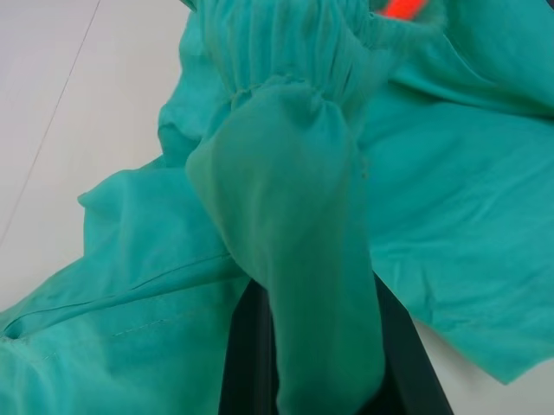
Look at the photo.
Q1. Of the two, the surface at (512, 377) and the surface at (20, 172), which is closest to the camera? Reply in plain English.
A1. The nearer one is the surface at (512, 377).

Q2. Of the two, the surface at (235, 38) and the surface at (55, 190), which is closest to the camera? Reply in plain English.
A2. The nearer one is the surface at (235, 38).

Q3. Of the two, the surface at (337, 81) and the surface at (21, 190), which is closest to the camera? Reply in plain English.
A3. The nearer one is the surface at (337, 81).

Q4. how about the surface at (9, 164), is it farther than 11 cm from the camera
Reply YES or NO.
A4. YES

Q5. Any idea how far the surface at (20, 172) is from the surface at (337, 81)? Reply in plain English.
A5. Close to 27.3 cm.

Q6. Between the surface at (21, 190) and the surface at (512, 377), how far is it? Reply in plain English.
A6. Around 31.0 cm, point to point.

